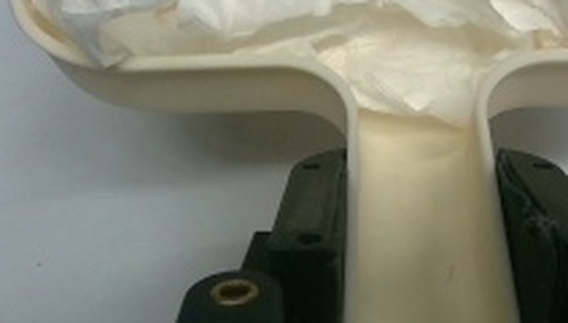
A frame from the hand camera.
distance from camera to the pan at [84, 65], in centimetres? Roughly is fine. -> approx. 10 cm
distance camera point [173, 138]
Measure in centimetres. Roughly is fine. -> approx. 19 cm
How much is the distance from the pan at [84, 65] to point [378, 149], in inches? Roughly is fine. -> approx. 2 in
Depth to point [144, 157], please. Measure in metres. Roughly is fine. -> approx. 0.19 m
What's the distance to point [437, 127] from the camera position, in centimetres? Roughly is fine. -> approx. 10 cm
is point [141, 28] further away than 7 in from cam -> no
